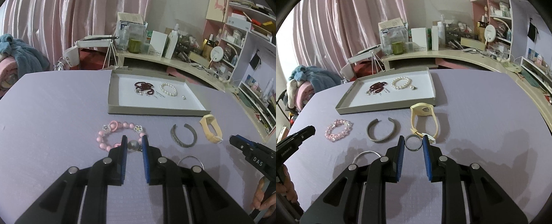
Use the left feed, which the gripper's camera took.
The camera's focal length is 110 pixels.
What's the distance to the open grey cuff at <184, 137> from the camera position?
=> Around 242 mm.
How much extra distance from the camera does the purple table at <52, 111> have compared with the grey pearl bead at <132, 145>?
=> Close to 97 mm.
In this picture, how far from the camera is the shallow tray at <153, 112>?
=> Looks like 264 mm.
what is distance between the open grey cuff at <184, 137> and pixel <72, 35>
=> Just about 1073 mm.
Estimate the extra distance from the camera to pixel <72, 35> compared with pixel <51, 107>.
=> The gap is 457 mm.
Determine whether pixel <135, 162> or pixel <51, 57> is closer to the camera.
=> Pixel <135, 162> is closer.
